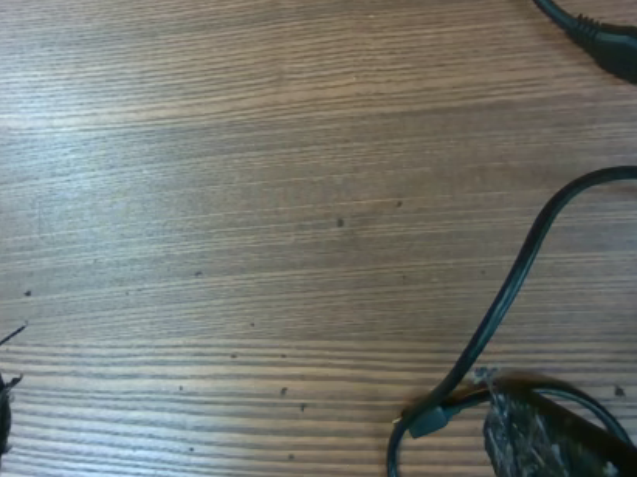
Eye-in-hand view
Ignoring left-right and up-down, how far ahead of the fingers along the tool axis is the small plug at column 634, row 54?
7.2 inches
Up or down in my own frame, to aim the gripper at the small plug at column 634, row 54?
Up
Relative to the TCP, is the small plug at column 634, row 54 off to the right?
Yes
